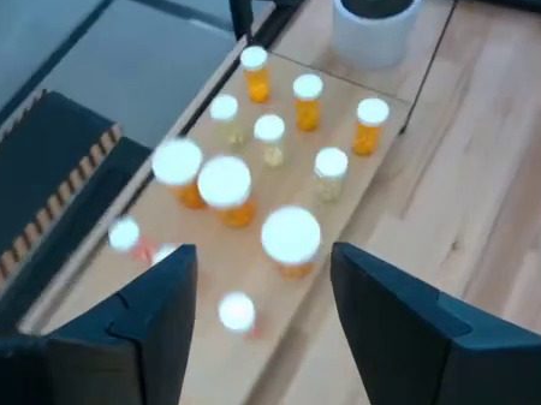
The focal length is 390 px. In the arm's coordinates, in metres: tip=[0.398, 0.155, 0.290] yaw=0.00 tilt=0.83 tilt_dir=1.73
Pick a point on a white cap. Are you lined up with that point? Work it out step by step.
White cap: pixel (291, 238)
Spot straight below the gripper: (293, 351)
Offset right in the image ≈ 0.007 m
Offset up in the image ≈ 0.071 m
Image right, in the arm's axes = (cos(yaw), sin(yaw)) = (cos(0.00), sin(0.00)) = (1.000, 0.000)
Image up, in the arm's axes = (-sin(yaw), cos(yaw)) = (0.000, 1.000)
Move = offset right * image right + offset up * image up = 0.007 * (1.000, 0.000) + 0.071 * (0.000, 1.000) = (0.007, 0.071) m
New position = tip + move = (0.398, 0.155) + (0.007, 0.071) = (0.405, 0.226) m
Length of the move = sqrt(0.007^2 + 0.071^2) = 0.071 m
Lined up (within 0.02 m)? 0.071 >= 0.02, so no
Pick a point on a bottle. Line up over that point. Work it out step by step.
Bottle: pixel (269, 125)
Spot straight below the gripper: (293, 351)
Offset right in the image ≈ -0.004 m
Offset up in the image ≈ 0.176 m
Image right, in the arm's axes = (cos(yaw), sin(yaw)) = (cos(0.00), sin(0.00)) = (1.000, 0.000)
Image up, in the arm's axes = (-sin(yaw), cos(yaw)) = (0.000, 1.000)
Move = offset right * image right + offset up * image up = -0.004 * (1.000, 0.000) + 0.176 * (0.000, 1.000) = (-0.004, 0.176) m
New position = tip + move = (0.398, 0.155) + (-0.004, 0.176) = (0.394, 0.331) m
Length of the move = sqrt((-0.004)^2 + 0.176^2) = 0.176 m
Lined up before moving (within 0.02 m)? 0.176 >= 0.02, so no
